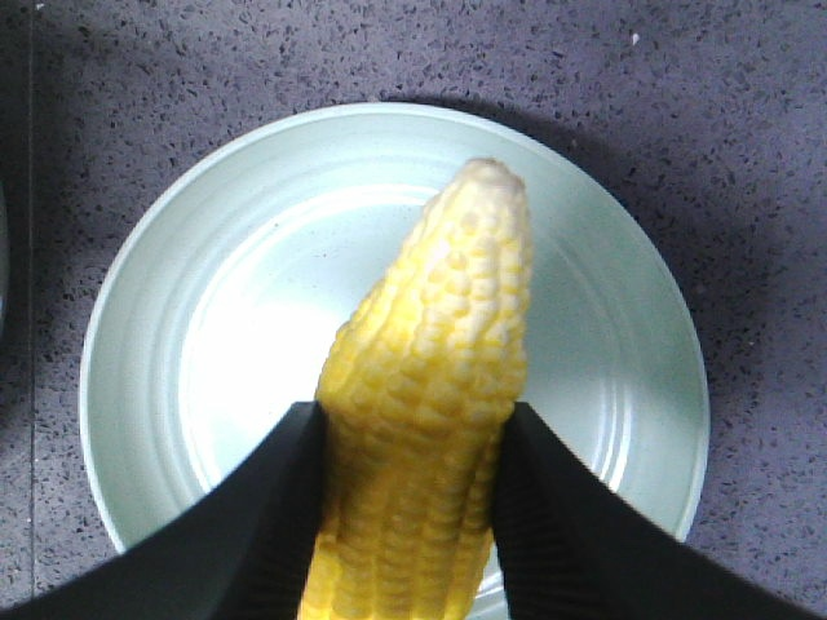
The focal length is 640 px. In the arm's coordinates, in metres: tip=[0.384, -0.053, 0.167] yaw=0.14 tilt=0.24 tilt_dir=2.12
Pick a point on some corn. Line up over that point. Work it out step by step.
Corn: pixel (423, 380)
Where the gripper would land: (413, 450)
Gap right in the picture ≈ 0.002 m
Gap up in the picture ≈ 0.017 m
Picture right, in the arm's axes = (cos(yaw), sin(yaw)) = (cos(0.14), sin(0.14)) = (0.990, 0.140)
Picture up, in the arm's axes = (-sin(yaw), cos(yaw)) = (-0.140, 0.990)
Move = gap right × picture right + gap up × picture up = 0.002 × (0.990, 0.140) + 0.017 × (-0.140, 0.990) = (0.000, 0.017) m
New position = tip + move = (0.384, -0.053) + (0.000, 0.017) = (0.384, -0.036) m
Length of the move = √(0.000² + 0.017²) = 0.017 m
Lined up before the move (within 0.02 m)? 0.017 < 0.02, so yes
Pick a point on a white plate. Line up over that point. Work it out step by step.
White plate: pixel (230, 287)
Where the gripper would land: (413, 450)
Gap right in the picture ≈ -0.072 m
Gap up in the picture ≈ 0.015 m
Picture right, in the arm's axes = (cos(yaw), sin(yaw)) = (cos(0.14), sin(0.14)) = (0.990, 0.140)
Picture up, in the arm's axes = (-sin(yaw), cos(yaw)) = (-0.140, 0.990)
Move = gap right × picture right + gap up × picture up = -0.072 × (0.990, 0.140) + 0.015 × (-0.140, 0.990) = (-0.073, 0.005) m
New position = tip + move = (0.384, -0.053) + (-0.073, 0.005) = (0.311, -0.048) m
Length of the move = √((-0.073)² + 0.005²) = 0.073 m
Lined up before the move (within 0.02 m)? 0.073 ≥ 0.02, so no
